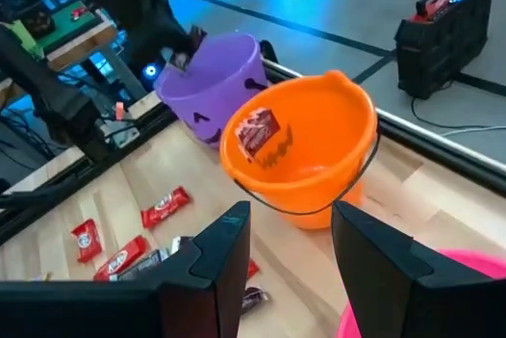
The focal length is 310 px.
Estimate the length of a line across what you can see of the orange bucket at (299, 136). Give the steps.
Real size: about 16.1 cm
Edges: (262, 202), (355, 85)
Size in pixels = sqrt((355 - 262)^2 + (202 - 85)^2) = 149 px
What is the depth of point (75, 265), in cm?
49.3
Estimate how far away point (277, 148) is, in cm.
42.6
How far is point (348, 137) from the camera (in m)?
0.38
